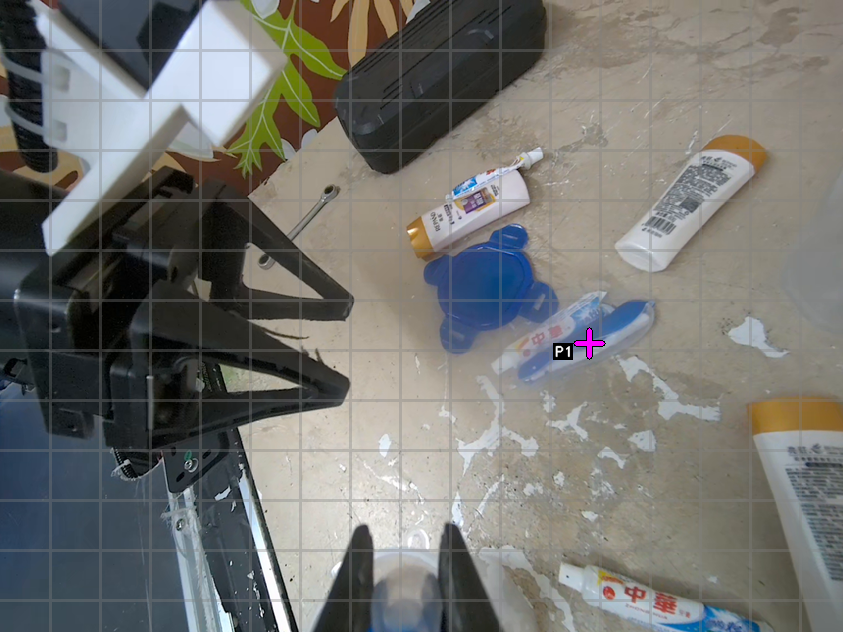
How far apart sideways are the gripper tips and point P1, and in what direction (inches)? Looks like 5.3 in right.
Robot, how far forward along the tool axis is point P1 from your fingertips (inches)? I'd say 7.2 in.
